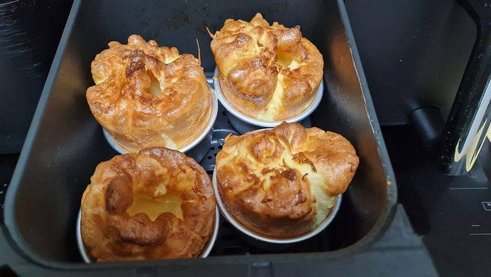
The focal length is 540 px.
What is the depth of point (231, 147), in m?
0.334
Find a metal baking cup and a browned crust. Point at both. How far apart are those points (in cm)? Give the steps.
Metal baking cup: pixel (201, 255), depth ≈ 31.6 cm
Browned crust: pixel (282, 176), depth ≈ 30.8 cm
Gap in the image plane ≈ 6.5 cm
Depth gap = 31.6 − 30.8 = 0.8 cm
Distance = √(gap in the image plane² + depth gap²) = √(6.5² + 0.8²) = 6.5 cm
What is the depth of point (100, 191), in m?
0.313
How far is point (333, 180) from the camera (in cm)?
31.4
